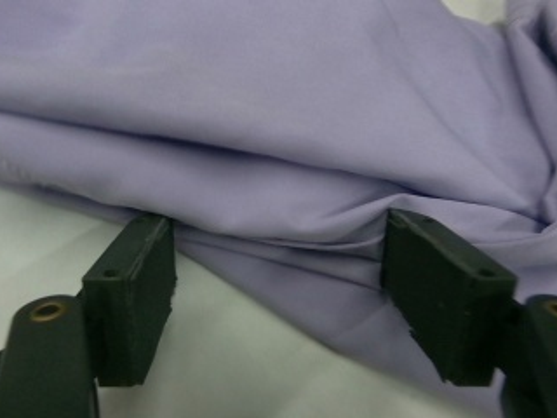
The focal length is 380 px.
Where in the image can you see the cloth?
(272, 114)

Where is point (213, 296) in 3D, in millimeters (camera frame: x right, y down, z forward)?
(-18, 24, 104)

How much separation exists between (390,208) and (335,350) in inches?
1.57

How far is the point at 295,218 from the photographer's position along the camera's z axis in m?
0.093

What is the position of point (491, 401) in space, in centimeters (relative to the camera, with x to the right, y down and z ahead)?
(5.2, 4.7, 9.6)

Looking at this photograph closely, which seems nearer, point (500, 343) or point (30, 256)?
point (500, 343)

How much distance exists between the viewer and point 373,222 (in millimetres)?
98

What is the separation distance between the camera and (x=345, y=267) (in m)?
0.098

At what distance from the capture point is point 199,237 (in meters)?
0.094

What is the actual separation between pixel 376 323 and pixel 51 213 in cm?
8.5

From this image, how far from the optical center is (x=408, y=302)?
8.6 cm

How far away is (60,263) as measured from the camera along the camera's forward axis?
0.301ft

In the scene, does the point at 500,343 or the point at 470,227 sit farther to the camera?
the point at 470,227

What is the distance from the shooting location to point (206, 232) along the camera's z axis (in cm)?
9.4

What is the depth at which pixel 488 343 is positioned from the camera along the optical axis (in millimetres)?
70
